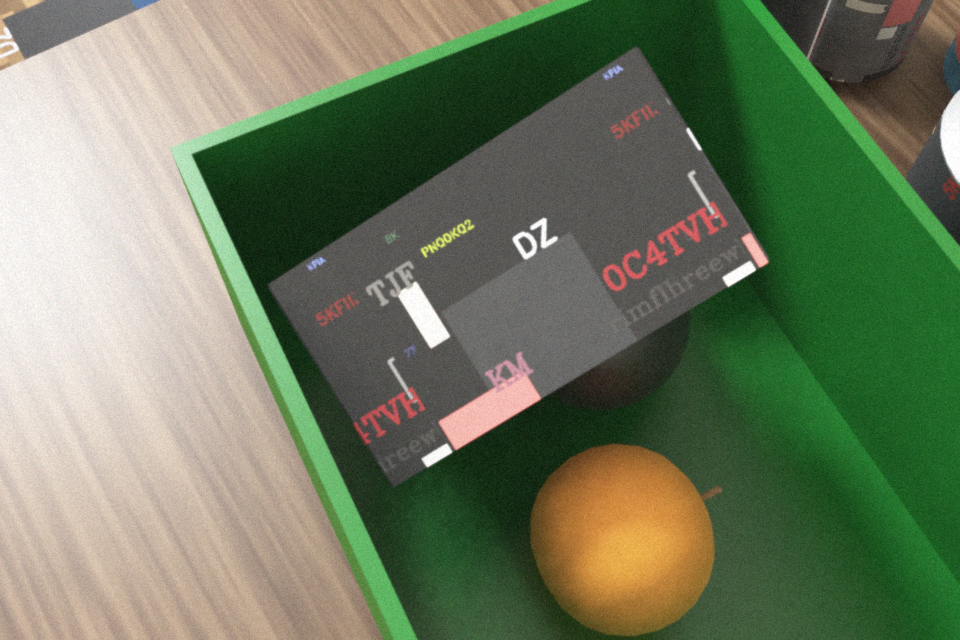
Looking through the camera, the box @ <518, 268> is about 12.8 inches away.
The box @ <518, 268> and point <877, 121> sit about 10.2 inches from each other.
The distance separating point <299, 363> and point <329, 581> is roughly 3.5 inches.
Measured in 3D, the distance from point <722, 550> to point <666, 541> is 2.7 inches.
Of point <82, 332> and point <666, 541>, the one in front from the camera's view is point <666, 541>.
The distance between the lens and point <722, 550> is 16.4 inches.
